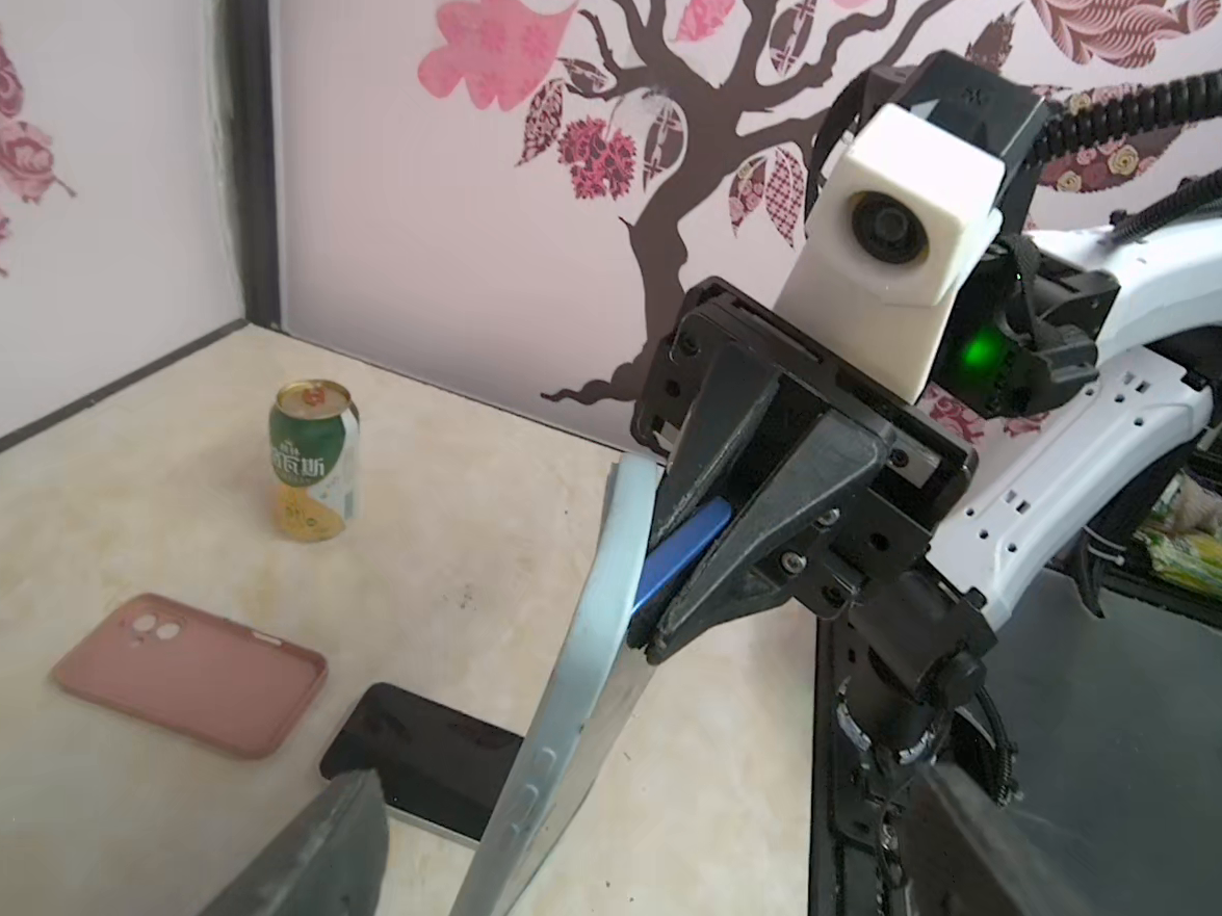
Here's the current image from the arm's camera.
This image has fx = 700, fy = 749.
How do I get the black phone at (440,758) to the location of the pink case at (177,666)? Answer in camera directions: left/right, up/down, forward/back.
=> Left by 18.1 centimeters, up by 5.0 centimeters, forward by 1.6 centimeters
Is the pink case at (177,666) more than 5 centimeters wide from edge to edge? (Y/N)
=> Y
